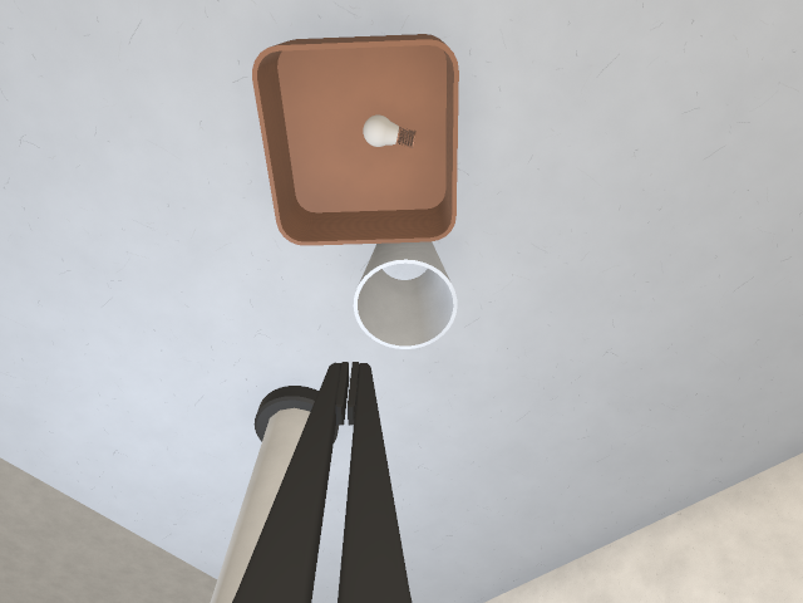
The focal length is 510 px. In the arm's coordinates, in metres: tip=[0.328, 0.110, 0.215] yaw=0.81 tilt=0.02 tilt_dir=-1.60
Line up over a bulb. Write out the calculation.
Bulb: pixel (387, 132)
Where the gripper would land: (384, 131)
Error right in the picture ≈ 0.002 m
Error up in the picture ≈ -0.001 m
Picture right, in the arm's axes = (cos(yaw), sin(yaw)) = (cos(0.81), sin(0.81)) = (0.689, 0.724)
Picture up, in the arm's axes = (-sin(yaw), cos(yaw)) = (-0.724, 0.689)
Move = error right × picture right + error up × picture up = 0.002 × (0.689, 0.724) + (-0.001) × (-0.724, 0.689) = (0.002, 0.001) m
Goal = tip + move = (0.328, 0.110) + (0.002, 0.001) = (0.330, 0.111) m
Distance to move = √(0.002² + 0.001²) = 0.002 m
Lined up before moving (within 0.02 m)? 0.002 < 0.02, so yes
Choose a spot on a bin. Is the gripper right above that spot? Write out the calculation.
Bin: pixel (335, 151)
Where the gripper would land: (384, 131)
Error right in the picture ≈ -0.041 m
Error up in the picture ≈ -0.021 m
Picture right, in the arm's axes = (cos(yaw), sin(yaw)) = (cos(0.81), sin(0.81)) = (0.689, 0.724)
Picture up, in the arm's axes = (-sin(yaw), cos(yaw)) = (-0.724, 0.689)
Move = error right × picture right + error up × picture up = -0.041 × (0.689, 0.724) + (-0.021) × (-0.724, 0.689) = (-0.013, -0.044) m
Goal = tip + move = (0.328, 0.110) + (-0.013, -0.044) = (0.315, 0.066) m
Distance to move = √((-0.013)² + (-0.044)²) = 0.046 m
Lined up (within 0.02 m)? 0.046 ≥ 0.02, so no
